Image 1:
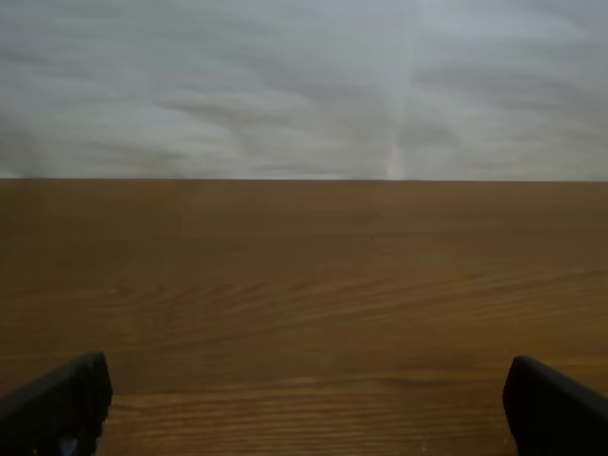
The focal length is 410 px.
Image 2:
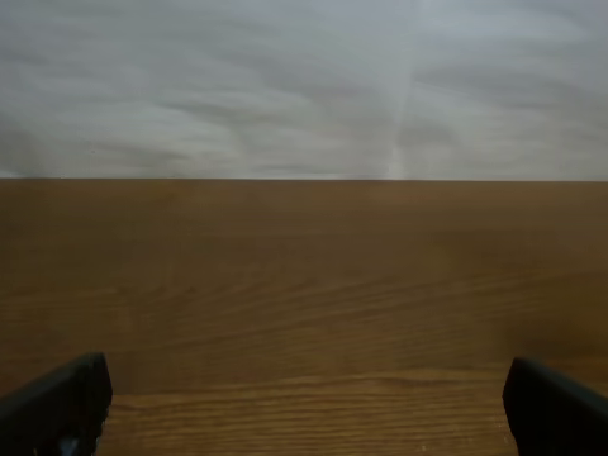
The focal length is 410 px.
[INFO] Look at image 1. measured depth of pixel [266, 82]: 57.3 cm
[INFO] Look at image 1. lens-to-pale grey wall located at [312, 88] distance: 58.7 cm
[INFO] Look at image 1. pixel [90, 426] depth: 8.9 cm
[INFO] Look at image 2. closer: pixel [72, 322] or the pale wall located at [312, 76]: pixel [72, 322]
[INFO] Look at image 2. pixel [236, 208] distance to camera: 54.1 cm
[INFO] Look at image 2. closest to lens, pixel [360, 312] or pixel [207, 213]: pixel [360, 312]
